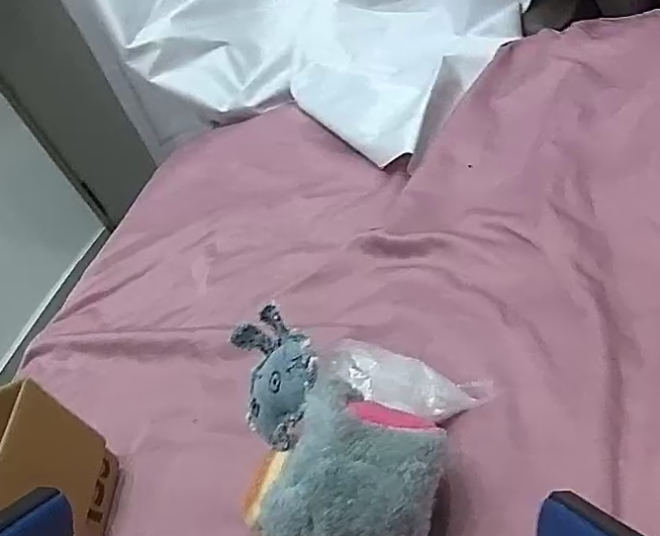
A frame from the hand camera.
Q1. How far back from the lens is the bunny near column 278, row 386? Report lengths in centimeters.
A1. 32.9 centimeters.

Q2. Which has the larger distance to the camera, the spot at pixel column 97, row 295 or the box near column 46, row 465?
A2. The spot at pixel column 97, row 295.

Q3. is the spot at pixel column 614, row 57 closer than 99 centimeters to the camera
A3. Yep.

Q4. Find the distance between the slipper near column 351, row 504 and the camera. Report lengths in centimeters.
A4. 25.2 centimeters.

